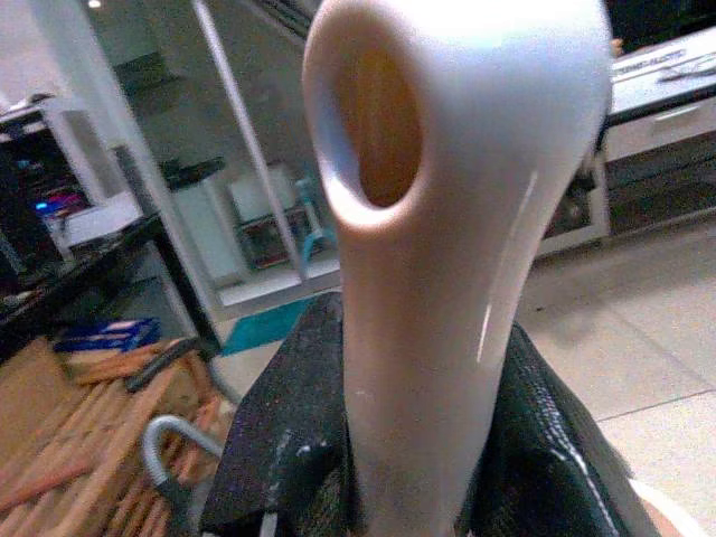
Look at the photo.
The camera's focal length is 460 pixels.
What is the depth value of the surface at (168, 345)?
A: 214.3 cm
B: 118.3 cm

B

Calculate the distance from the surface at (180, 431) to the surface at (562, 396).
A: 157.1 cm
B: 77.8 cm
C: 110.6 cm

C

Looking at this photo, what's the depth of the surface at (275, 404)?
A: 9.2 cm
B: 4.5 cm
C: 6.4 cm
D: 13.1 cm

C

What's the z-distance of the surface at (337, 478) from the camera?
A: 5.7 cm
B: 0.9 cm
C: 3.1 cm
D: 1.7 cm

A

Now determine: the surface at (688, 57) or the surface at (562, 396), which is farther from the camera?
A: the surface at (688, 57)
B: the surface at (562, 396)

A

